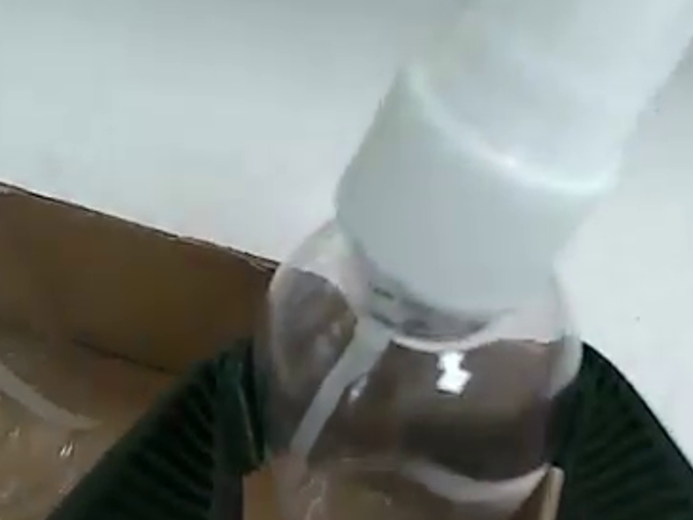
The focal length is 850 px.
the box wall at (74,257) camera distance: 172 millimeters
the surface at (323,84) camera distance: 258 millimeters
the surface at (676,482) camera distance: 96 millimeters
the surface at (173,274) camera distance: 165 millimeters
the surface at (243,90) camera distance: 256 millimeters
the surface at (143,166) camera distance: 237 millimeters
